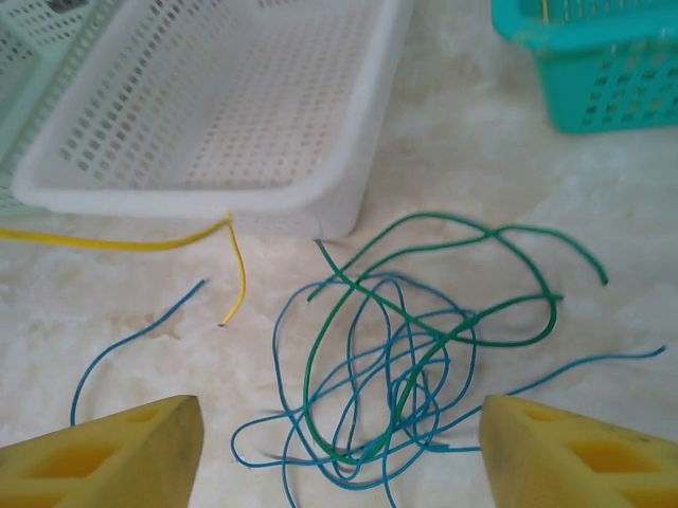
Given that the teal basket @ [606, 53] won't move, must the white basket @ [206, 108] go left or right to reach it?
right

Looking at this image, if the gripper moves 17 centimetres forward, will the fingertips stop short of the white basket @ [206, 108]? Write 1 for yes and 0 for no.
1

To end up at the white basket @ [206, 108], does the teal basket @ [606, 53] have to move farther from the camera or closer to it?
farther

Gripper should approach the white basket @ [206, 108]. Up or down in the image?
up

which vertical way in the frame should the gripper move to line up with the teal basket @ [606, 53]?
up

